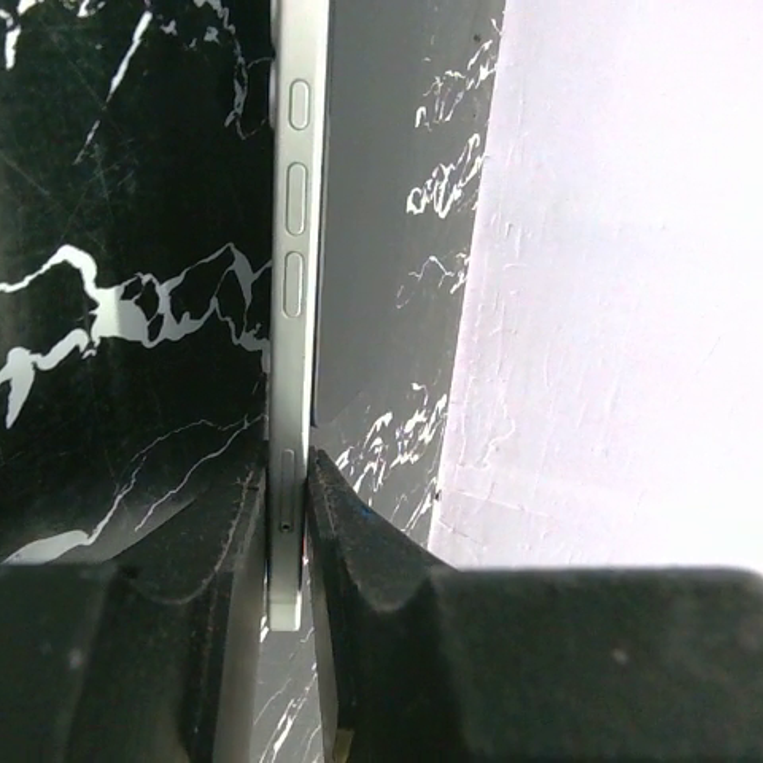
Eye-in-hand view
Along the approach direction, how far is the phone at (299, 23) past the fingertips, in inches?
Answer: 0.9in ahead.
